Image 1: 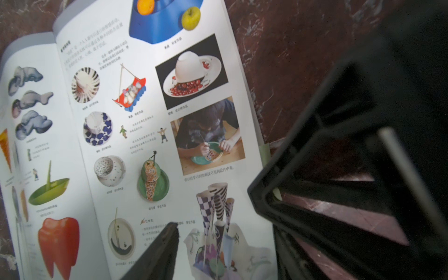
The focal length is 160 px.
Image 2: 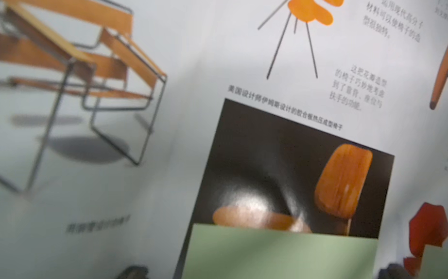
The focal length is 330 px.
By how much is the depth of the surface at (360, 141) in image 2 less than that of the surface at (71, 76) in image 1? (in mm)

34 mm.

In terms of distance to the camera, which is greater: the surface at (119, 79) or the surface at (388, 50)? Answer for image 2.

The surface at (388, 50).

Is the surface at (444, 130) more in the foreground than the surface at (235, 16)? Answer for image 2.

No.

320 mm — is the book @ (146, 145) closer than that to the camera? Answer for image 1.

Yes.

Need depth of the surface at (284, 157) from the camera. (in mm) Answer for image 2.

119 mm.

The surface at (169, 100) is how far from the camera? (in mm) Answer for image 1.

131 mm.

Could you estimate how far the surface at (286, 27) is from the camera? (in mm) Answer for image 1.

104 mm.

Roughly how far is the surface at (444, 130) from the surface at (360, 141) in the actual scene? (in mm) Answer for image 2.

51 mm.

